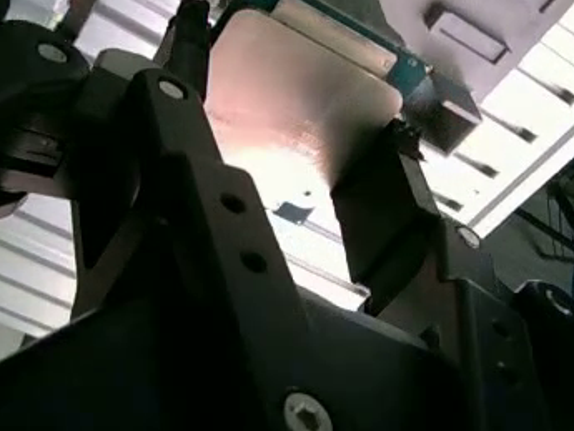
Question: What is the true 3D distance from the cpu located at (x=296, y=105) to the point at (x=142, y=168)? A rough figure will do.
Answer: 2 inches

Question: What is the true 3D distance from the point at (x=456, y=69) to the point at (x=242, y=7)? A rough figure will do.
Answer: 14 inches

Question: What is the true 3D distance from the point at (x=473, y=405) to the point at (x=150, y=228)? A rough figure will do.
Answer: 2 inches

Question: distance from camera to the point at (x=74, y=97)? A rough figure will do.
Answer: 4 inches

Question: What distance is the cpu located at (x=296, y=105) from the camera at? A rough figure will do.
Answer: 6 inches

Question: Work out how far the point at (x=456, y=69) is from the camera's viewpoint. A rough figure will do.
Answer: 18 inches

